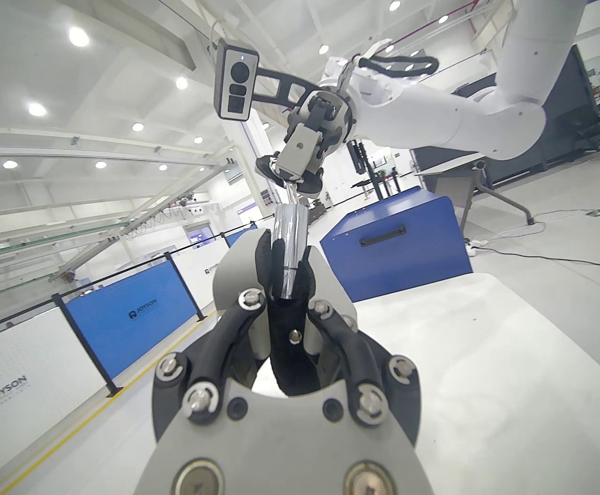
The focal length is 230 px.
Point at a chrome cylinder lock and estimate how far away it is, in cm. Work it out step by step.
Location: (291, 235)
Endpoints: (287, 298), (290, 202)
Size in the image = √((290 - 287)² + (298 - 202)²) = 96 px
True size ≈ 5.3 cm
Depth = focal length × true size / size in the image = 230 × 5.3 / 96 = 12.7 cm
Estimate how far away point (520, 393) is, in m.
0.265
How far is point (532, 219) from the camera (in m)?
1.842
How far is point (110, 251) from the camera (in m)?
5.713
